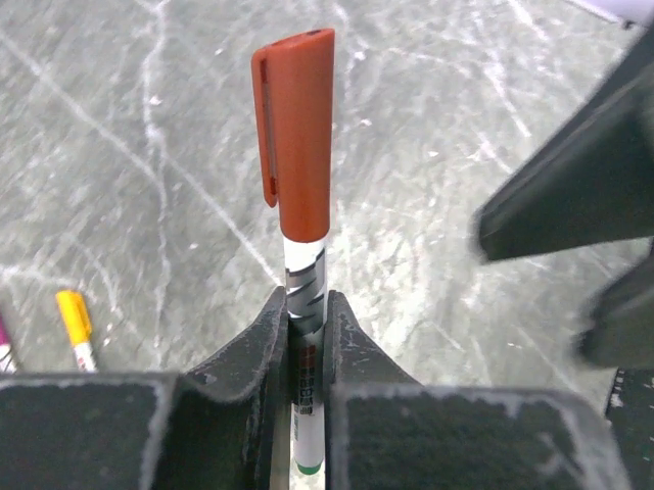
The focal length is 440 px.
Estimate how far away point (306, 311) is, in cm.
10.8
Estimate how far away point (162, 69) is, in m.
0.40
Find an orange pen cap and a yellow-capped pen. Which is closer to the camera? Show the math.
Orange pen cap: at (291, 63), depth ≈ 7.5 cm
Yellow-capped pen: at (72, 303), depth ≈ 31.5 cm
Depths: 7.5 < 31.5
Closer to the camera: orange pen cap
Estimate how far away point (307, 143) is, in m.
0.08
